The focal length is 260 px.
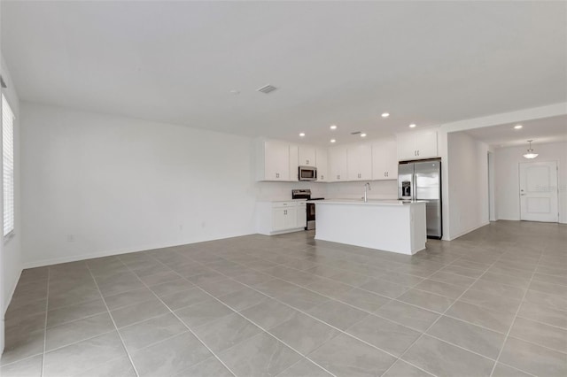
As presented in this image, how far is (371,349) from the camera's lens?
188cm

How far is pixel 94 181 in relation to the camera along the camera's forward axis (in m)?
4.63

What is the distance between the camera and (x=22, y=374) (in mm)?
1687

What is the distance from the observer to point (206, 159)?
609 centimetres

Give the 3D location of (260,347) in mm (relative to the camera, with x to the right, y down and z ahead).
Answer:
(-171, 1161, 1920)

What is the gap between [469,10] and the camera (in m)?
2.06

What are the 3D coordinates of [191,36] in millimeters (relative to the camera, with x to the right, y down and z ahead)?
(-830, -1375, 2379)

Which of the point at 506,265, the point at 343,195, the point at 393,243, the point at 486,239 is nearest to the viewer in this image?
the point at 506,265

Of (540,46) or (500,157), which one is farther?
(500,157)

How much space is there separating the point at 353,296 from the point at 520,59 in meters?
3.13

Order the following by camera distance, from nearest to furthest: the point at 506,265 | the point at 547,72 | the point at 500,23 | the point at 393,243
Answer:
the point at 500,23
the point at 547,72
the point at 506,265
the point at 393,243

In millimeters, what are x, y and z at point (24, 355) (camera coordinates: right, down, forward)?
(-1862, 1200, 1890)

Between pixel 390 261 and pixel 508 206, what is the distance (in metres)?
7.72

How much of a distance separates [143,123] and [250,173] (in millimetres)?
2730

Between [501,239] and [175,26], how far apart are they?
23.1 feet

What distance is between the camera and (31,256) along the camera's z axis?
4.04 metres

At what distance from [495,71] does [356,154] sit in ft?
15.3

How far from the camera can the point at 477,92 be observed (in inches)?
150

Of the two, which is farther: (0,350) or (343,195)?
(343,195)

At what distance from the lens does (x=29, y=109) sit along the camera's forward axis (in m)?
4.07

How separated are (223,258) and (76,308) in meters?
2.09

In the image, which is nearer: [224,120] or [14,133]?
[14,133]

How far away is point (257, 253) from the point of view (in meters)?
4.76
